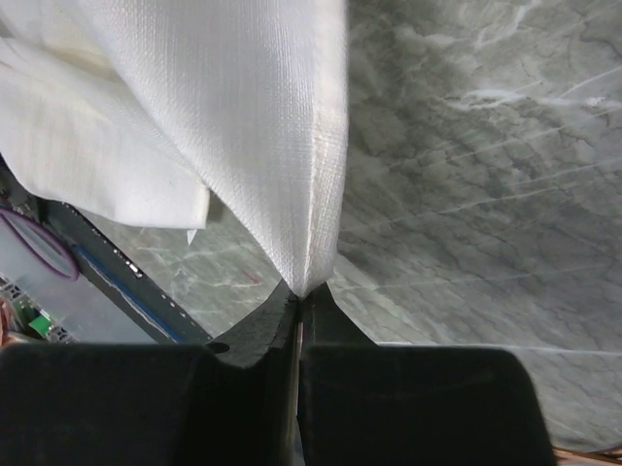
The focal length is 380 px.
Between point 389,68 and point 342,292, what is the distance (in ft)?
0.398

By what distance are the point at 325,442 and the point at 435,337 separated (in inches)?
6.93

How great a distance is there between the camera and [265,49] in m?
0.130

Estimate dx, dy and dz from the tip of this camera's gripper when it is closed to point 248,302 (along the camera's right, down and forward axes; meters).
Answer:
(-0.045, 0.033, 0.124)

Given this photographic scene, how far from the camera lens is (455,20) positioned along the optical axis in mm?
108

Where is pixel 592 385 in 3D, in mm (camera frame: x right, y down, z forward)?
(114, 65, 158)

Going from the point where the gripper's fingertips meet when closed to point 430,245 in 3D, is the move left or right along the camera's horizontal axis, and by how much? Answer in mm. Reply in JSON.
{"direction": "right", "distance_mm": 52}

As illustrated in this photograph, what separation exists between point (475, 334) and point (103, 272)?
365 mm

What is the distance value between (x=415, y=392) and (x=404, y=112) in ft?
0.383

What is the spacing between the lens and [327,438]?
0.095 feet

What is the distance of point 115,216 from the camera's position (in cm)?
25.7

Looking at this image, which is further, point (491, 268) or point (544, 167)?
point (491, 268)

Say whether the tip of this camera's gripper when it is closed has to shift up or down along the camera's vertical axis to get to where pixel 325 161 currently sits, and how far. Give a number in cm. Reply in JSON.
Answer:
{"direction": "up", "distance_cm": 4.1}

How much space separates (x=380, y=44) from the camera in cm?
12.3

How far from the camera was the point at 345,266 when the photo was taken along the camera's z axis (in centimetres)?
19.5

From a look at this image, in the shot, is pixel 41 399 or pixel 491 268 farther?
pixel 491 268

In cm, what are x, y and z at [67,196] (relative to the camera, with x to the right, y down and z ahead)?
(-17.4, -2.4, 26.2)

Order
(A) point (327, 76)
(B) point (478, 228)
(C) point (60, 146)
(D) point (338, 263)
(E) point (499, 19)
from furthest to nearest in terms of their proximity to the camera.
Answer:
(C) point (60, 146) > (D) point (338, 263) > (B) point (478, 228) > (A) point (327, 76) > (E) point (499, 19)

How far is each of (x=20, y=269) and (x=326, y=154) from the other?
66.8 centimetres

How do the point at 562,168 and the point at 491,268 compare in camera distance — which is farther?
the point at 491,268

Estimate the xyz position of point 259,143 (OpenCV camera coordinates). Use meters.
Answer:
(-0.021, -0.032, 0.137)

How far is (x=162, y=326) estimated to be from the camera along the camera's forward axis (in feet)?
1.302

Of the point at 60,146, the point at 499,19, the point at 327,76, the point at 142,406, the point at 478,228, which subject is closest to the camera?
the point at 142,406

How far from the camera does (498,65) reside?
0.109m

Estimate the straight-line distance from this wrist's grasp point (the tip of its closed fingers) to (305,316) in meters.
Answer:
0.053

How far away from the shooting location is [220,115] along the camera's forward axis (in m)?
0.145
